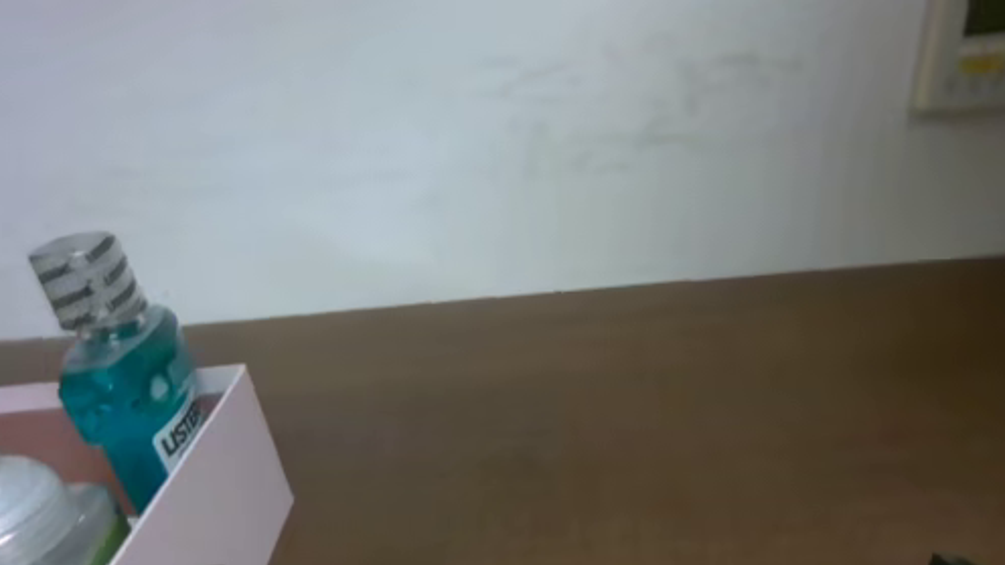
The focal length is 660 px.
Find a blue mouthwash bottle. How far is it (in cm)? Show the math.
Pixel: (136, 414)
Edges: (60, 389), (184, 345)
Span in the image = √((184 − 60)² + (389 − 345)²) = 132 px
Real span ≈ 5.3 cm
Depth = focal length × real span ÷ span in the image = 660 × 5.3 ÷ 132 = 26.5 cm
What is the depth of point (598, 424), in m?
0.433
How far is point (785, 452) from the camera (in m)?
0.393
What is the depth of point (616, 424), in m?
0.431
